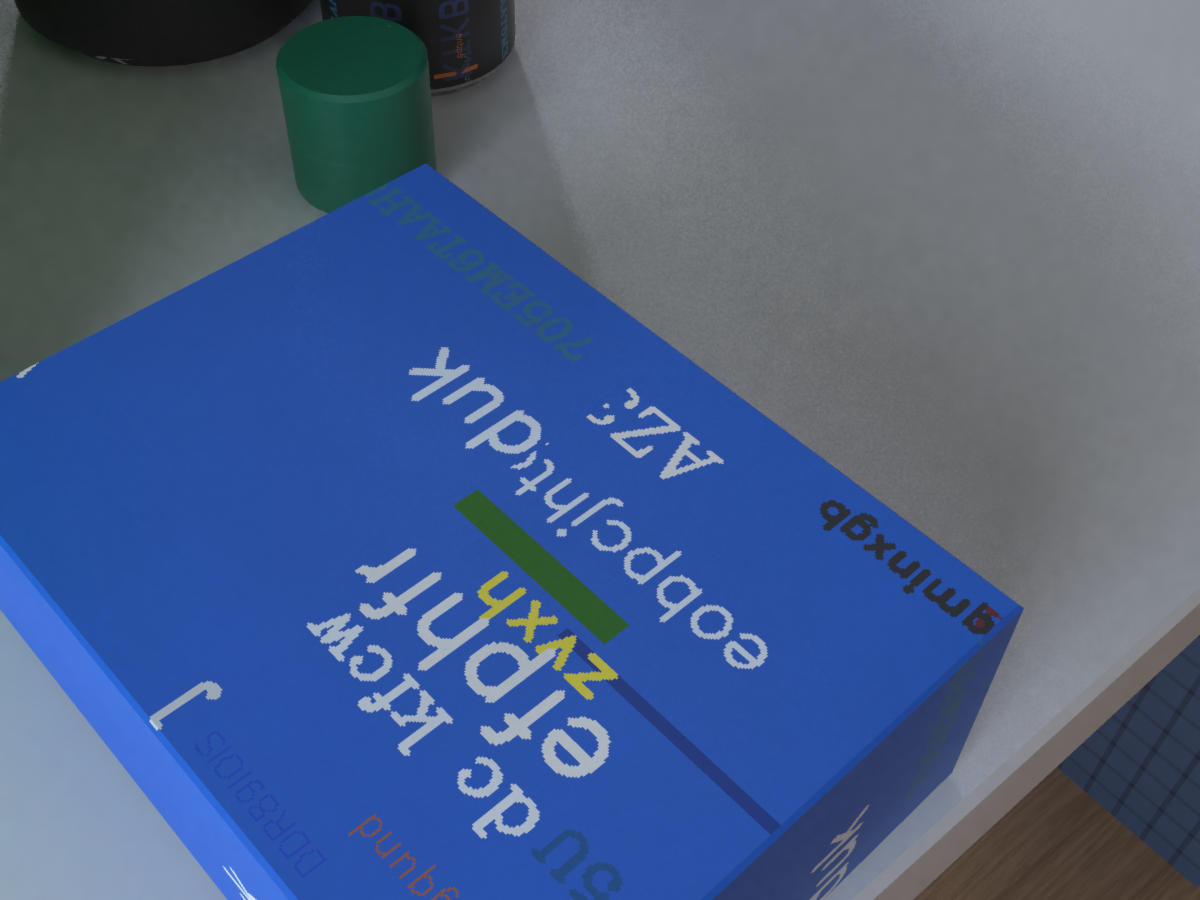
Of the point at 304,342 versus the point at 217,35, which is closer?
the point at 304,342

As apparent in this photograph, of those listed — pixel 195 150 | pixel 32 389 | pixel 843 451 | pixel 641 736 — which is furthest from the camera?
pixel 195 150

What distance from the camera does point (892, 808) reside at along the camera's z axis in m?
0.23

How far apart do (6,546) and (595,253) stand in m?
0.17

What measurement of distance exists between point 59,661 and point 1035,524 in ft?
0.62

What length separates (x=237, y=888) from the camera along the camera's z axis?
0.21 metres

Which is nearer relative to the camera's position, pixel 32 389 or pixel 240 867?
pixel 240 867

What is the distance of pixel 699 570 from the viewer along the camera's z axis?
0.705ft

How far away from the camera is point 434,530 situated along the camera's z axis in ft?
0.72

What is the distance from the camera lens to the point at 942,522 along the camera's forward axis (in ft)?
0.95

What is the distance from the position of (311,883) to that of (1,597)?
0.11m

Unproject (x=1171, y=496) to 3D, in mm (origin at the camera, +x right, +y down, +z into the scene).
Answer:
(121, 10, 296)

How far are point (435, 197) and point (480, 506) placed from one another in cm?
7.8

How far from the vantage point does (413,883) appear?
0.593ft

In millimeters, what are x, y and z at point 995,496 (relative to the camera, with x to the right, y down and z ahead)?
(83, 10, 295)

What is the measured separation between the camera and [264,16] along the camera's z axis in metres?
0.39

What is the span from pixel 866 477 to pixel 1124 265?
0.10m

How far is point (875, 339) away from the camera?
32.5 cm

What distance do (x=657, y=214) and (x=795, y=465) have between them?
0.459 ft

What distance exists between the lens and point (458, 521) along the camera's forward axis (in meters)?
0.22

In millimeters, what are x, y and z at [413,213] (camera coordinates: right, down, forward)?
(-36, -45, 269)

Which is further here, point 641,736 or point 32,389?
point 32,389

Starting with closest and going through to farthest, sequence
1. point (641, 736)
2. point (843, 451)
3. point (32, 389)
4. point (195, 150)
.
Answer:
point (641, 736)
point (32, 389)
point (843, 451)
point (195, 150)
